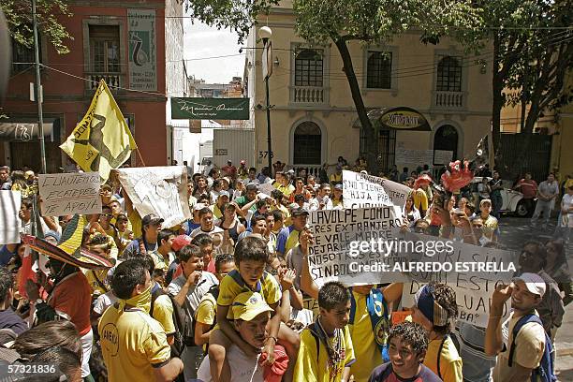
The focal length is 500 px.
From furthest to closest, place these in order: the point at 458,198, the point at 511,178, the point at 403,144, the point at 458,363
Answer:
the point at 403,144 > the point at 511,178 > the point at 458,198 > the point at 458,363

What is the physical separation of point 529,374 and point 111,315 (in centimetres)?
269

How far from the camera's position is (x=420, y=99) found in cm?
2180

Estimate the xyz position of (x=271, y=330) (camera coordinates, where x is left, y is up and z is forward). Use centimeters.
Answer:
(9, -89, 318)

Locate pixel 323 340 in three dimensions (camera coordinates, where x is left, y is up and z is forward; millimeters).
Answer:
(-229, -926, 3080)

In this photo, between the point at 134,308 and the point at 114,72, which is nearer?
the point at 134,308

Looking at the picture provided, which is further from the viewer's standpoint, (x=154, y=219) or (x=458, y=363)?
(x=154, y=219)

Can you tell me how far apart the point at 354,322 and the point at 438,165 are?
62.5ft

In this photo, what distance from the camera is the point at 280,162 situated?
1962 cm

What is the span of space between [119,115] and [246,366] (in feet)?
18.3

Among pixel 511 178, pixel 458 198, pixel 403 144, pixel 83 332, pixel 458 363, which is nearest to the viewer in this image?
pixel 458 363

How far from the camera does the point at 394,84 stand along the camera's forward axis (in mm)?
21703

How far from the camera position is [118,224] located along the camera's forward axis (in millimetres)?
6492

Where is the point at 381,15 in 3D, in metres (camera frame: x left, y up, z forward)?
(-2.58, 4.77, 13.50)

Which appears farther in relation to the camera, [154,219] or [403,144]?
[403,144]

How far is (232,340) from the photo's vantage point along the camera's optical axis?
310 cm

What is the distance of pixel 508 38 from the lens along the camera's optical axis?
1761cm

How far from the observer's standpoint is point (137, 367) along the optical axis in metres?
3.04

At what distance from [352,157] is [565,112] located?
9304mm

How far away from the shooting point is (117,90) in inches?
720

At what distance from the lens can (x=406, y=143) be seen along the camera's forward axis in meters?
21.7

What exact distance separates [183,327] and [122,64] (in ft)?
54.5

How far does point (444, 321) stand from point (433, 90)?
20224 mm
